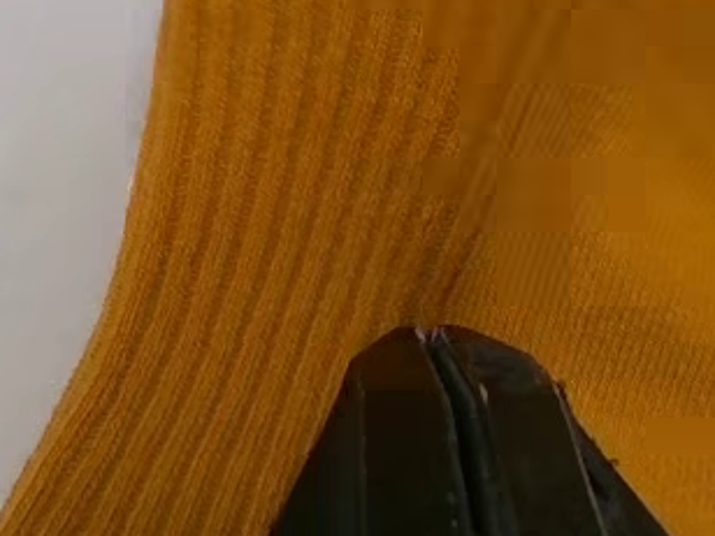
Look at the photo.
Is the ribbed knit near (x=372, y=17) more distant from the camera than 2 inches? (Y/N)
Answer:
Y.
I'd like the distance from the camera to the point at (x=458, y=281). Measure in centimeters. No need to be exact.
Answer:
Approx. 10 centimeters.
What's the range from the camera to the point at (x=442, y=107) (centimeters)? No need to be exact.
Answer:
Approx. 10 centimeters.
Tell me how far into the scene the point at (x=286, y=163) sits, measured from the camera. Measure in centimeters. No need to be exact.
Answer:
Approx. 10 centimeters.
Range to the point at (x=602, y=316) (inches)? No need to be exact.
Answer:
Approx. 4 inches.
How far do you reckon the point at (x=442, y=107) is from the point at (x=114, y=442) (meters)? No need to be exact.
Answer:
Approx. 0.05 meters.
